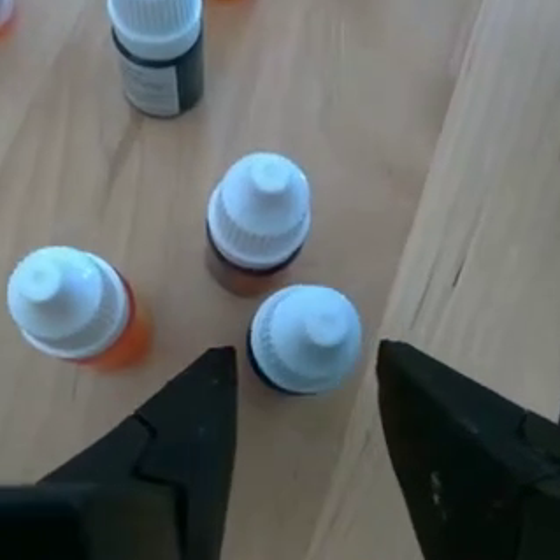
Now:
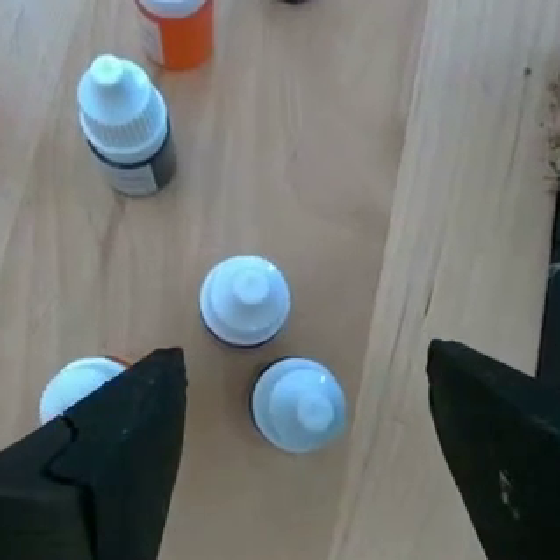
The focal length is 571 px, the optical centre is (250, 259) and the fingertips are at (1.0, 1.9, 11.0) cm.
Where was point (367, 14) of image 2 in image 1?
out of view
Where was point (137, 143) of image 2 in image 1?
[165, 31]
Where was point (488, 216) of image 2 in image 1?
[534, 194]
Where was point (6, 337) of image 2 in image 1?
out of view
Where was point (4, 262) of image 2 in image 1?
[2, 164]
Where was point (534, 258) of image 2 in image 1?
out of view
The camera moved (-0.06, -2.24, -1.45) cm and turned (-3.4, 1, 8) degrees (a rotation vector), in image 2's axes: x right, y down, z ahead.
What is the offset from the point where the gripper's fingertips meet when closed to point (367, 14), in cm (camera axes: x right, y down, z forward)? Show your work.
In image 1: out of view, so can't triangulate
Estimated depth ~ 16.4 cm
Right of the camera = (x - centre x) * depth / focal length = (367 - 250) * 16.4 / 571 = 3.4 cm
Down from the camera = (y - centre y) * depth / focal length = (14 - 259) * 16.4 / 571 = -7.0 cm
Offset = (right, down, depth) - fingertips = (3.4, -7.0, 16.4) - (1.0, 1.9, 11.0) = (2.4, -8.9, 5.4) cm
If I closed now, would that point be between the fingertips? no
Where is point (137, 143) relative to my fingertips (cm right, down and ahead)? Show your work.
In image 1: (165, 31)
Lens distortion: small
With the camera's turn undone = (165, 31) rotated by (3.4, -1, -8) degrees = (118, 5)
Parallax in y = 5 - 143 = -138 px
Pixels from centre = 5 - 259 = -254 px
Depth = (focal length * move down - pixels from centre * move ahead) / parallax = (571 * (-2.24) - (-254) * (-1.45)) / (-138) = (-1279.04 - 368.3) / (-138) = -1647.34 / (-138) = 11.9 cm
Right of the camera = (x - centre x) * depth / focal length = (137 - 250) * 11.9 / 571 = -2.4 cm
Down from the camera = (y - centre y) * depth / focal length = (143 - 259) * 11.9 / 571 = -2.4 cm
Offset = (right, down, depth) - fingertips = (-2.4, -2.4, 11.9) - (1.0, 1.9, 11.0) = (-3.4, -4.3, 0.9) cm
If I closed now, would that point be between the fingertips? no
